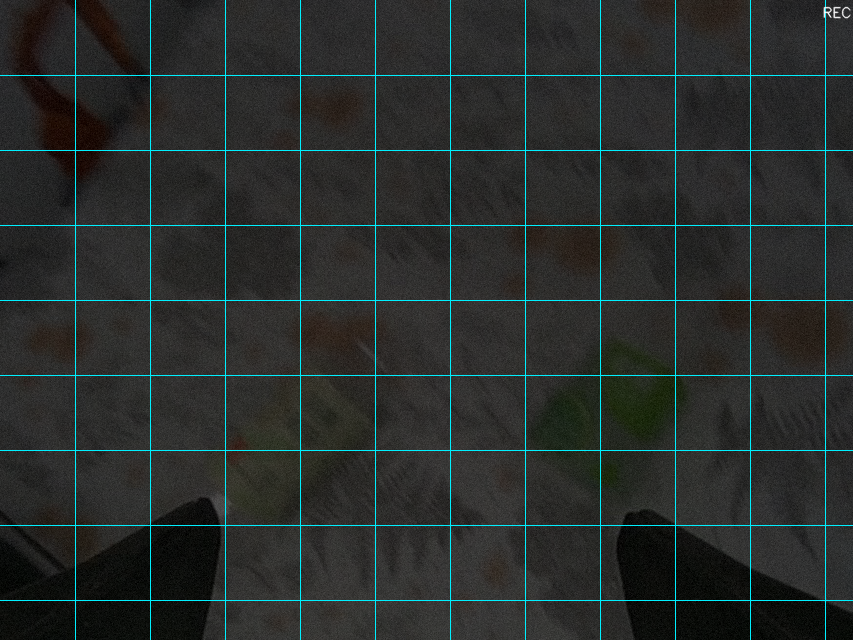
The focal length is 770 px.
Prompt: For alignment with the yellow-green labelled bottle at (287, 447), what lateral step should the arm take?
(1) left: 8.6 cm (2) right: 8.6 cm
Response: 1

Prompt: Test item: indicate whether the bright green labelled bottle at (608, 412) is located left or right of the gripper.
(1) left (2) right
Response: 2

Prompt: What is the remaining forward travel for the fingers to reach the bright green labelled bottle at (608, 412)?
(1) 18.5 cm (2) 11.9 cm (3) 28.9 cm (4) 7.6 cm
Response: 1

